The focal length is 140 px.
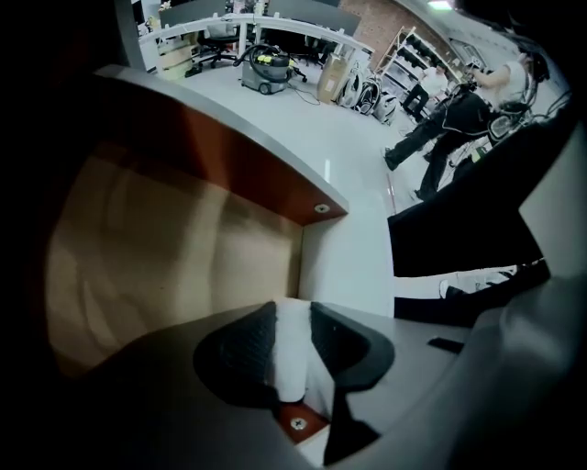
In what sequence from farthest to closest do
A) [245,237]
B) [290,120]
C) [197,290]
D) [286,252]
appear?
1. [290,120]
2. [286,252]
3. [245,237]
4. [197,290]

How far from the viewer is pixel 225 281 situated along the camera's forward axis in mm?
97

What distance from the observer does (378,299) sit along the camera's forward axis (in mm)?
85

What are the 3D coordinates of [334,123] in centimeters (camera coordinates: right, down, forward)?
(40.6, -110.0, 112.6)

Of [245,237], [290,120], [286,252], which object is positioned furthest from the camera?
[290,120]

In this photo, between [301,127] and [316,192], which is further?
[301,127]

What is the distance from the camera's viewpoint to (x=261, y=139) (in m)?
0.066

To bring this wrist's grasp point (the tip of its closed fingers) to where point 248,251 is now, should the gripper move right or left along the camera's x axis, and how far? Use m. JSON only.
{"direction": "left", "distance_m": 0.045}

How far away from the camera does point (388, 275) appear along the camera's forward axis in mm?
87

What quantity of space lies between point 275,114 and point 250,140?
1360 mm

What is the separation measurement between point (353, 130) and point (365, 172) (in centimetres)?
57.2

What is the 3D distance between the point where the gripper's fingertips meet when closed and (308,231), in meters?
0.069

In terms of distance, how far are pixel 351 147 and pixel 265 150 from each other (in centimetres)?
136.3

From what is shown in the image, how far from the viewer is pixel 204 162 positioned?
0.245 feet

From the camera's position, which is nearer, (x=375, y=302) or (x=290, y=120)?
(x=375, y=302)

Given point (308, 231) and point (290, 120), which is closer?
point (308, 231)

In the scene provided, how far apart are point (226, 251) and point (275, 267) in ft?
0.155

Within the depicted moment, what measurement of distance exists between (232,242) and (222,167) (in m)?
0.055

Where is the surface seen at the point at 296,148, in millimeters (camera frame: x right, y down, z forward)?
(26, -631, 917)

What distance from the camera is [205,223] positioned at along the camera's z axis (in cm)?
9.1

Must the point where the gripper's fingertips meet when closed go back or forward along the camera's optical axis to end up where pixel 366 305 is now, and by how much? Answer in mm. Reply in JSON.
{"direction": "back", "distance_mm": 20}

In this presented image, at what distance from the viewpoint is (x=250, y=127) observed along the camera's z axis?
62 millimetres

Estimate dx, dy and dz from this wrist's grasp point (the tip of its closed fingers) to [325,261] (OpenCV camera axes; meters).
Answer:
(0.022, -0.029, 0.016)

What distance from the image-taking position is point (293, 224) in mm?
147

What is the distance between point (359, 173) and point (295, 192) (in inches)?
44.95

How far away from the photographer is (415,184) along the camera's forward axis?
3.981 feet

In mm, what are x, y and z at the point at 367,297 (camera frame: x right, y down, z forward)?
(55, 47, 91)
